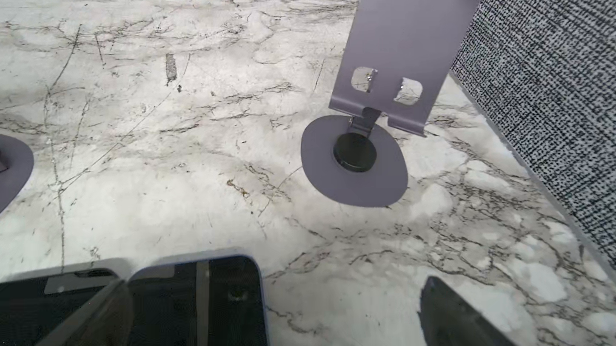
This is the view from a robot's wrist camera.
Q: Along the hand's own axes, what displacement gets it to the black phone seen at 14,312, in millimeters?
A: Left: 121 mm, then down: 46 mm, then forward: 26 mm.
